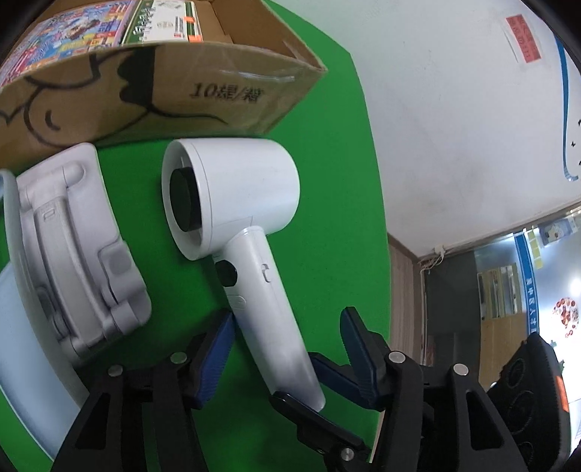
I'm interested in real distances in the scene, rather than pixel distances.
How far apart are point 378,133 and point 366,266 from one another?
2.959 ft

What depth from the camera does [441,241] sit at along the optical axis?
1.581m

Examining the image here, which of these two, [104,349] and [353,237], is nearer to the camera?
[104,349]

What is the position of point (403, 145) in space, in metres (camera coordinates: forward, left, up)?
(0.917, -0.525, 0.428)

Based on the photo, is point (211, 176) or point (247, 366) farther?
point (247, 366)

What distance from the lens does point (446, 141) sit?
0.813 metres

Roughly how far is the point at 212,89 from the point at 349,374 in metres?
0.156

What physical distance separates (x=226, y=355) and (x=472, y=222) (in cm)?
180.7

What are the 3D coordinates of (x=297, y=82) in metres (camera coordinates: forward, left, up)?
(0.111, -0.005, 0.089)

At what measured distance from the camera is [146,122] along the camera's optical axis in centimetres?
9.1

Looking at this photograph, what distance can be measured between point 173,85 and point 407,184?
128.7 cm

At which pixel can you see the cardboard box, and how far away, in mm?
(183, 90), 84 mm

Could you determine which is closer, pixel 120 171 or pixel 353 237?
pixel 120 171

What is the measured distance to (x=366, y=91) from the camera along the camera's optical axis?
2.374 ft

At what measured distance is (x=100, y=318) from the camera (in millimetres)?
61

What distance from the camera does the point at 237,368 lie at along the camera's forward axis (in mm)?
108

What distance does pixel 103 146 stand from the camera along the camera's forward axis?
87 millimetres

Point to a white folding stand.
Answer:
(82, 251)

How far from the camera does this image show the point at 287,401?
0.286 feet

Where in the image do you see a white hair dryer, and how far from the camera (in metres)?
(232,202), 0.087 metres
